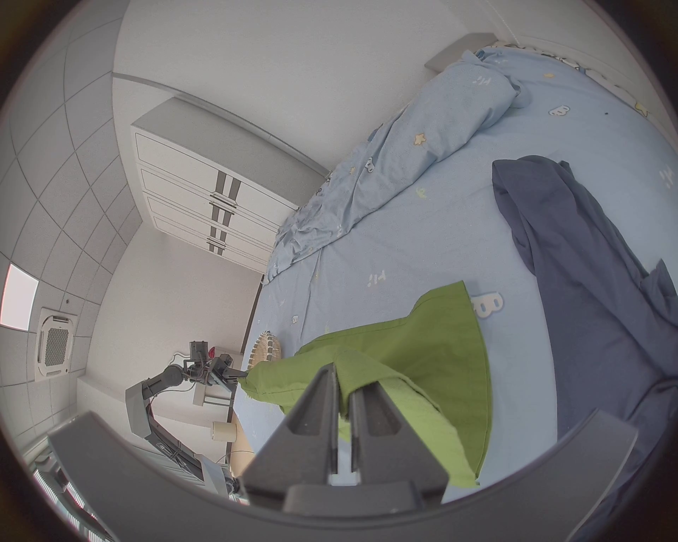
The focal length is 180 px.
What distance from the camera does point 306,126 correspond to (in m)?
1.184

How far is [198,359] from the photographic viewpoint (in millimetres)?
418

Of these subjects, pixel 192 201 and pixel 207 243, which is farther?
pixel 207 243

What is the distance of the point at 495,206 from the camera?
0.228 metres

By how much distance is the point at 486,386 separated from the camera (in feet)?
0.501

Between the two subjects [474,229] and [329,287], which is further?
[329,287]

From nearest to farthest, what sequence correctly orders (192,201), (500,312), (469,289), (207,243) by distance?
(500,312) < (469,289) < (192,201) < (207,243)

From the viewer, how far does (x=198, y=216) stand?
1.511 metres

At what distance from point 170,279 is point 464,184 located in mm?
4051

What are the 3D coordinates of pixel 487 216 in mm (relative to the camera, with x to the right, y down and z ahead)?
(242, -89, 237)

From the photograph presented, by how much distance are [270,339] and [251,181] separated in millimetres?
1075

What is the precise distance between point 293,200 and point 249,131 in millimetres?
766

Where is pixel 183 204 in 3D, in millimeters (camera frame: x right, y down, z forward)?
(-1484, -640, 1368)

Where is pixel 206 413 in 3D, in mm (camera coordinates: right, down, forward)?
(-2340, 2511, 2280)

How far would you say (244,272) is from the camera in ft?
11.314

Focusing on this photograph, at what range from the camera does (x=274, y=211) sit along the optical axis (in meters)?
1.383

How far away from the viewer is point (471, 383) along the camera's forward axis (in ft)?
0.546

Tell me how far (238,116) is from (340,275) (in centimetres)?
160.7

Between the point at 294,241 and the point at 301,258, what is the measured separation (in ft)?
0.335

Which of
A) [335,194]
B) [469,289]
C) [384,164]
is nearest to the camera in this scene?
[469,289]

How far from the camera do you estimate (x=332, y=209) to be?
642mm

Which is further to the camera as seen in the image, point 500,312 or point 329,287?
point 329,287

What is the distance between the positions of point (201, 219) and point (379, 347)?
6.665ft
